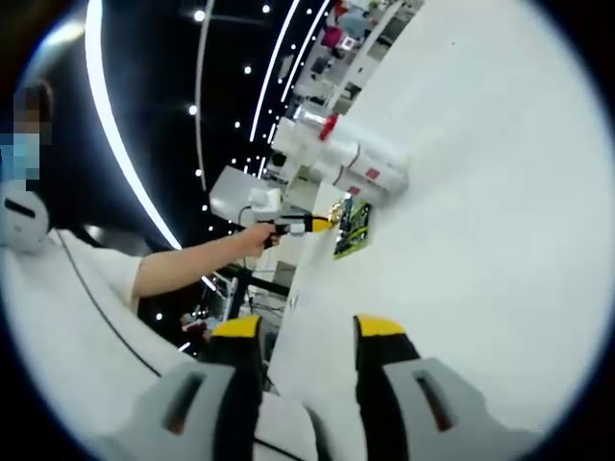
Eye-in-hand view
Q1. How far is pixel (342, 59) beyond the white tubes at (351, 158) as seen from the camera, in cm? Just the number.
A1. 223.6

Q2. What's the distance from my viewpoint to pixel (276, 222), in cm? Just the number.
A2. 44.1

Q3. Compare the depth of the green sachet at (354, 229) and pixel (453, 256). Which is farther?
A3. green sachet at (354, 229)

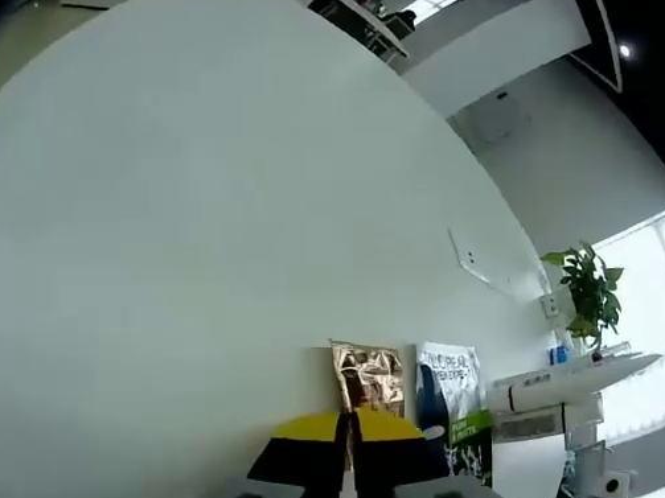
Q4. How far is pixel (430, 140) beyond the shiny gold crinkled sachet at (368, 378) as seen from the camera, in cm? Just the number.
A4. 33.7

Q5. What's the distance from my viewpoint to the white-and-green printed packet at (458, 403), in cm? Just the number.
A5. 17.6

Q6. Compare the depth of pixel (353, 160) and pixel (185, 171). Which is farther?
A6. pixel (353, 160)

